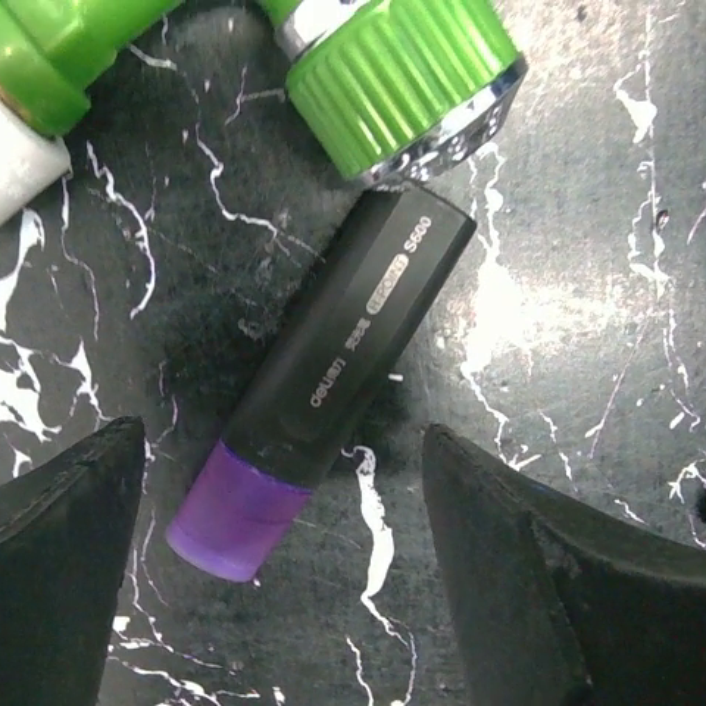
Prompt: Sideways distance, fingertips to the purple-ended black marker located at (340, 346)?
Response: Right: 0.5 inches

Prompt: How far past the fingertips, in the pointing direction, is the purple-ended black marker located at (340, 346)?
Response: 0.4 inches

